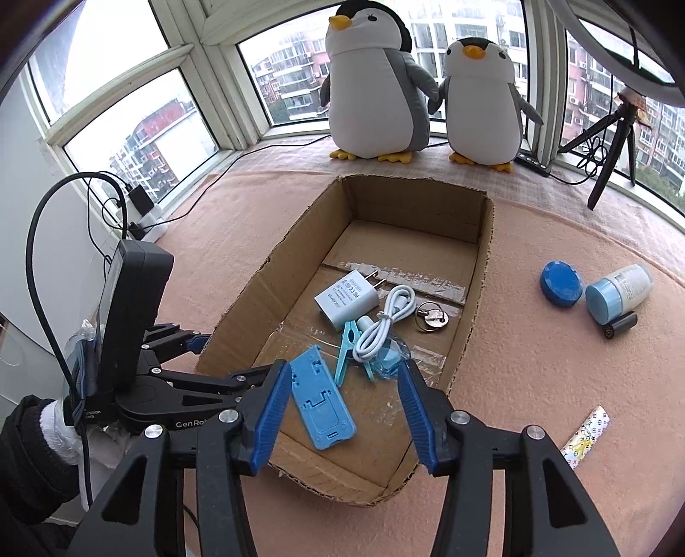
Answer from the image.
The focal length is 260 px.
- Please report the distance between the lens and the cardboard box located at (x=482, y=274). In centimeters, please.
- 16.3 cm
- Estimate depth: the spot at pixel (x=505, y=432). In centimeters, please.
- 6.9 cm
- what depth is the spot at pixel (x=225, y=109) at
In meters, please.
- 0.507 m
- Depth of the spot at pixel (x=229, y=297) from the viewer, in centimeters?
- 29.6 cm
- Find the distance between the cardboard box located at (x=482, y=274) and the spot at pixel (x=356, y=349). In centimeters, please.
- 10.5 cm
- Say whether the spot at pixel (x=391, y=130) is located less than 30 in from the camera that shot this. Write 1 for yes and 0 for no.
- 1
